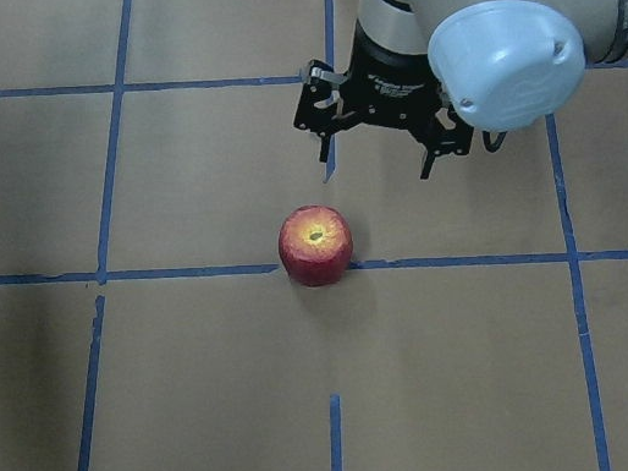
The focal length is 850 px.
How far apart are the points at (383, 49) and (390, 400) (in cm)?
35.6
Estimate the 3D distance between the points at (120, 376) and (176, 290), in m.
0.10
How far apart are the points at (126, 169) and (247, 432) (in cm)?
32.9
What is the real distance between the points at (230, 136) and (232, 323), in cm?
22.5
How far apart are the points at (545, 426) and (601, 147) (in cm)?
32.2
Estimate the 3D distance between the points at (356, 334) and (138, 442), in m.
0.24
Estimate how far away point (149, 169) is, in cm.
94.5
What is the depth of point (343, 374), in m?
0.83
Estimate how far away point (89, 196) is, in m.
0.94
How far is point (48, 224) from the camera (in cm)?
92.4
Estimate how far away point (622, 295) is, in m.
0.86
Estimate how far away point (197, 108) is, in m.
0.98
